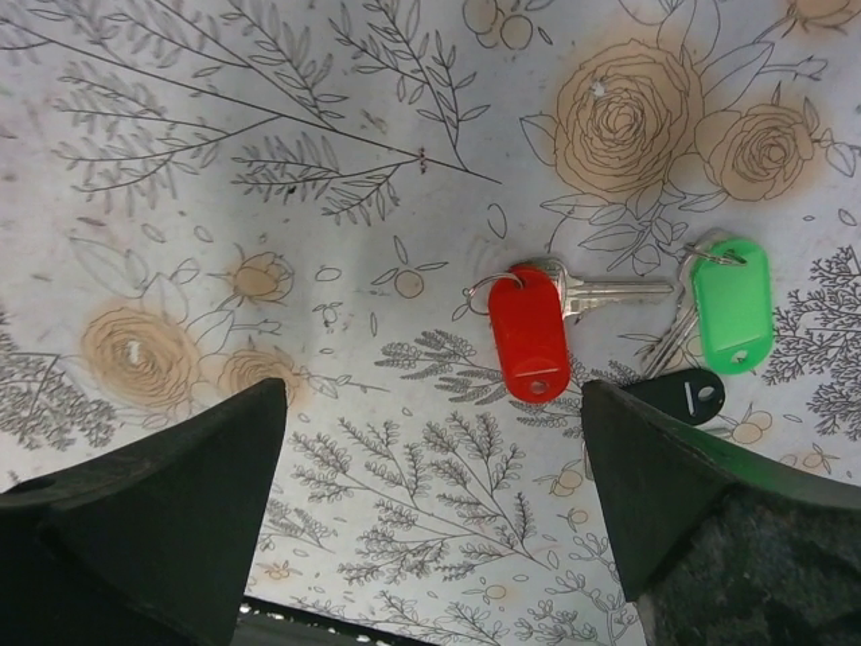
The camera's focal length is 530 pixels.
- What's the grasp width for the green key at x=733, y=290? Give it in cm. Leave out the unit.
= 2.2
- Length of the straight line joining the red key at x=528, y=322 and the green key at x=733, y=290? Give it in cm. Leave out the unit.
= 6.3
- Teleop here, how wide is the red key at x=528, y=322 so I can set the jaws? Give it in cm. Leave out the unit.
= 2.2
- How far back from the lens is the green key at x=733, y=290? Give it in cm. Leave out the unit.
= 15.8
